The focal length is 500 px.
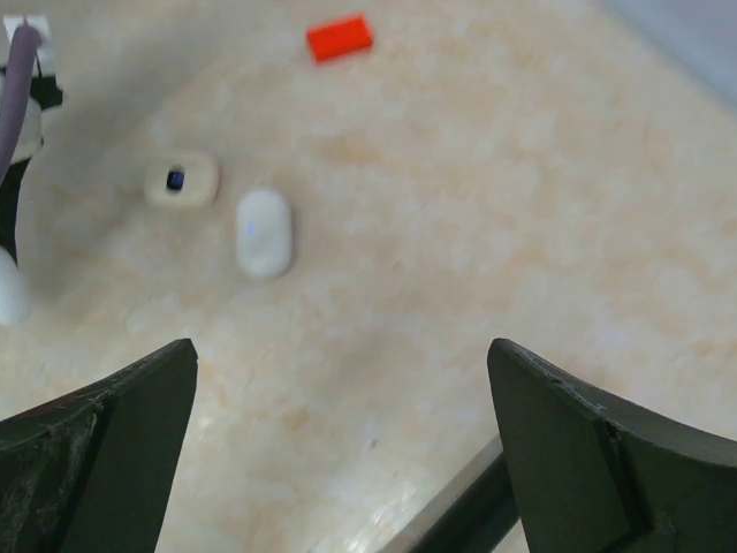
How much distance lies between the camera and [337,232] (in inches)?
14.97

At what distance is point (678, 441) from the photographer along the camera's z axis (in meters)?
0.077

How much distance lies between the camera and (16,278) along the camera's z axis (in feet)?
0.965

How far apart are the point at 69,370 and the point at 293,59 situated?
0.294 m

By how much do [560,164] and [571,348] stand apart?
0.147 m

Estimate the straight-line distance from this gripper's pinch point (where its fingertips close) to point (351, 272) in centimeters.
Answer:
22.7

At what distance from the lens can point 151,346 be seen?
354 millimetres

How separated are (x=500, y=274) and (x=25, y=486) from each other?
34.8 cm

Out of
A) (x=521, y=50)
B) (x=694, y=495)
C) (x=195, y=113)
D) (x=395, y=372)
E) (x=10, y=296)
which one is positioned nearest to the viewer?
(x=694, y=495)

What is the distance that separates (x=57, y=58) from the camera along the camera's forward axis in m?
0.395

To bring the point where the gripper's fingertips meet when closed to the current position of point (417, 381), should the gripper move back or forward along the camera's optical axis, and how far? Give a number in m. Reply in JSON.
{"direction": "forward", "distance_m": 0.213}

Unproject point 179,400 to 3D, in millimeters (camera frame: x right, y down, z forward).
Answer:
(-50, 33, 131)

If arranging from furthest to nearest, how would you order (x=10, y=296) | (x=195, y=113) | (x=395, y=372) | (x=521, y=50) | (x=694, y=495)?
(x=521, y=50), (x=195, y=113), (x=395, y=372), (x=10, y=296), (x=694, y=495)

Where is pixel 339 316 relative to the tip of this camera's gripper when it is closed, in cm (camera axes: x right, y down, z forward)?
(-1.4, 0.8, 21.9)

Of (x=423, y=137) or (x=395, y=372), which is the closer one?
(x=395, y=372)

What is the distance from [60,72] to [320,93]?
21.1cm

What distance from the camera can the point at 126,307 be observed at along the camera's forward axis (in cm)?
35.8

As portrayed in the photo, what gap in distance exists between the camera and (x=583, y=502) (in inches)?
3.56

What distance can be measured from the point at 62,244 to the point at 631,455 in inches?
15.67

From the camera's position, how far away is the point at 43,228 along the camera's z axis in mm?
366

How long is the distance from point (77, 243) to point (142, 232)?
0.048 m

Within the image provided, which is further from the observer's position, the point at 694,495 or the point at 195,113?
the point at 195,113

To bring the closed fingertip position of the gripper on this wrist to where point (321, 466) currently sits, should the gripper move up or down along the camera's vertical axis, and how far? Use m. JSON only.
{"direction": "down", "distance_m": 0.111}

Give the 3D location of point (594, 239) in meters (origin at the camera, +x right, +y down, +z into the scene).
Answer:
(0.177, -0.029, 0.393)

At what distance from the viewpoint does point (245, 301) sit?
36.5 cm

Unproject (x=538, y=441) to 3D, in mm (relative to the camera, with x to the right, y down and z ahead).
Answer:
(38, 37, 111)

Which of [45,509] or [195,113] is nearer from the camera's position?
[45,509]
